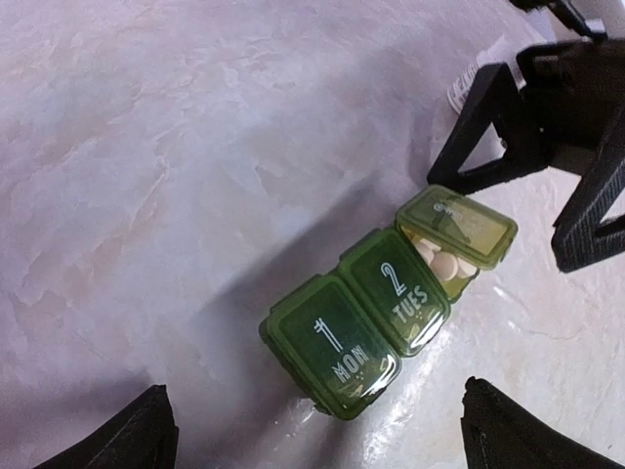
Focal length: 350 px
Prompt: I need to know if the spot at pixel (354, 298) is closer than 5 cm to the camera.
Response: no

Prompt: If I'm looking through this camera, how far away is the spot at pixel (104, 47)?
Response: roughly 13.7 cm

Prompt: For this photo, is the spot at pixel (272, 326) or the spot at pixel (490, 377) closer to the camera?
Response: the spot at pixel (272, 326)

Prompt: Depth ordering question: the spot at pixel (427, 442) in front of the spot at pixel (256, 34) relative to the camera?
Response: yes

